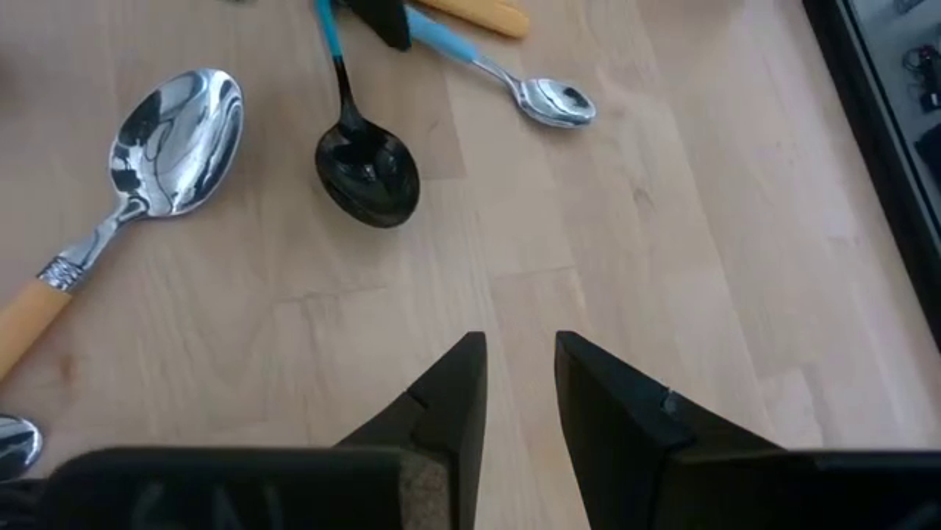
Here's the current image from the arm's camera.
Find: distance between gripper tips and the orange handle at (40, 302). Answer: 0.161 meters
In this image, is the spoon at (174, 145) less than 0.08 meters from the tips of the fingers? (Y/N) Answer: N
